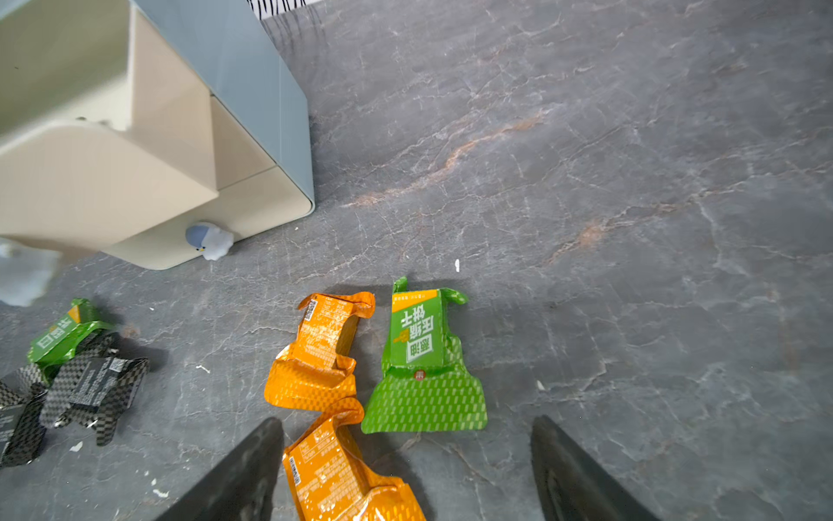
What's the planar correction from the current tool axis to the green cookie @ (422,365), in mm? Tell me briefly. Shift 7 mm to the right and 36 mm down.
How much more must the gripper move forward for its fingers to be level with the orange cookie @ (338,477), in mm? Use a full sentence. In the pointing direction, the distance still to close between the jaws and the orange cookie @ (338,477) is 26 mm.
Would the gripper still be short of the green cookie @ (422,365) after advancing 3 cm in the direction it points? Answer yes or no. yes
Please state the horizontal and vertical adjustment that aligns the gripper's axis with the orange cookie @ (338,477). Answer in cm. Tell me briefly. It's 3.7 cm to the left and 7.6 cm down.
